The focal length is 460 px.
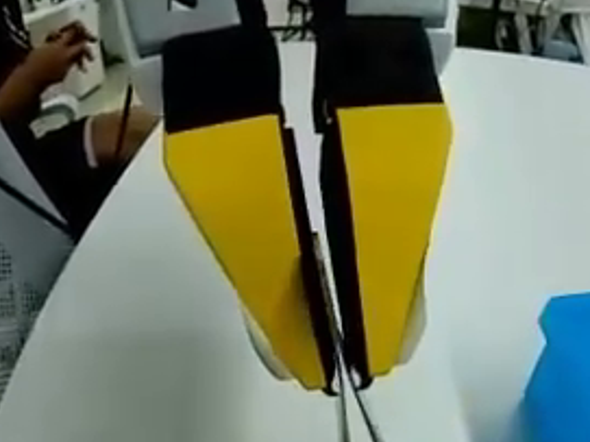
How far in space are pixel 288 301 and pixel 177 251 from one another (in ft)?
0.69

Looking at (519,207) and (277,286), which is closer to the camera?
(277,286)

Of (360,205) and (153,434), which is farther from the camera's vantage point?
(153,434)

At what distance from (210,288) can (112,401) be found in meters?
0.08

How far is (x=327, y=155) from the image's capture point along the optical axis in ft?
0.28

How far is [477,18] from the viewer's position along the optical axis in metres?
2.00

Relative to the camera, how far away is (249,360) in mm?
201

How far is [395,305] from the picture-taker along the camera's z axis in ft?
0.24

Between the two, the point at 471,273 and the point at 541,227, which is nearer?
the point at 471,273

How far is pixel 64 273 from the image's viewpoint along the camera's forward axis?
0.26m

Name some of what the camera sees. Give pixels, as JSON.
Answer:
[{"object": "slim metal tweezers", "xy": [353, 430]}]

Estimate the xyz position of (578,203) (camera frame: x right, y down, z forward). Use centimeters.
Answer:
(21.1, -1.7, 30.1)

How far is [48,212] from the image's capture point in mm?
276

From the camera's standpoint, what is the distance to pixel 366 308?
73 millimetres

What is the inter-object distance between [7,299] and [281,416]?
19.7cm

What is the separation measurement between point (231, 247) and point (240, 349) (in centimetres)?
14.3

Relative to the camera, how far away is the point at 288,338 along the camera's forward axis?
0.07 metres

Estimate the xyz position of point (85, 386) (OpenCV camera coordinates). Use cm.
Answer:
(-10.1, 7.3, 19.0)
